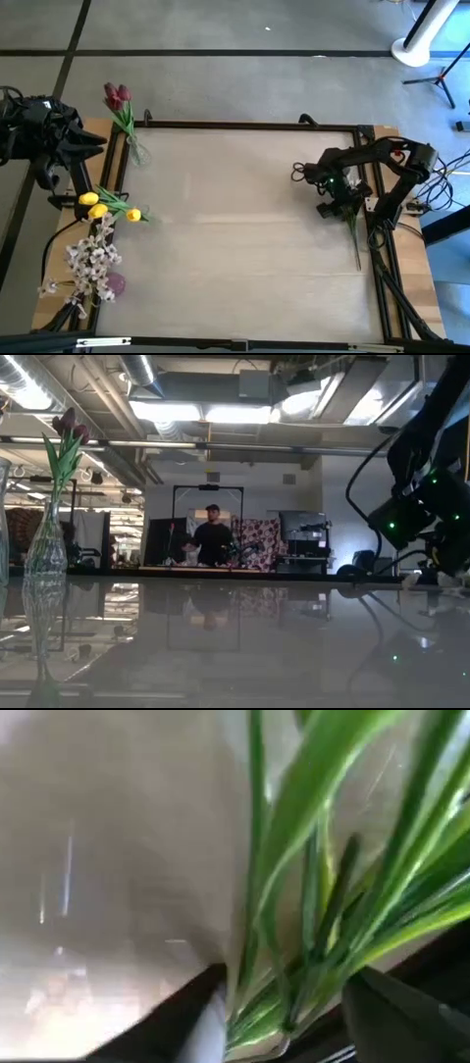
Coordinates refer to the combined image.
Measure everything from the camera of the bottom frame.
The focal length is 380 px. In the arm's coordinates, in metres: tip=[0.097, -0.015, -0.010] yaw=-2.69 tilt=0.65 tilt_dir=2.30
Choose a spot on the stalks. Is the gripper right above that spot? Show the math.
Stalks: pixel (281, 1014)
Spot straight below the gripper: (288, 976)
Offset right in the image ≈ -0.003 m
Offset up in the image ≈ -0.006 m
Image right, in the arm's axes = (cos(yaw), sin(yaw)) = (cos(-2.69), sin(-2.69)) = (-0.900, -0.436)
Image up, in the arm's axes = (-sin(yaw), cos(yaw)) = (0.436, -0.900)
Move = offset right × image right + offset up × image up = -0.003 × (-0.900, -0.436) + (-0.006) × (0.436, -0.900) = (0.000, 0.007) m
New position = tip + move = (0.097, -0.015) + (0.000, 0.007) = (0.097, -0.008) m
Distance to move = √(0.000² + 0.007²) = 0.007 m
Lined up (within 0.02 m)? 0.007 < 0.02, so yes
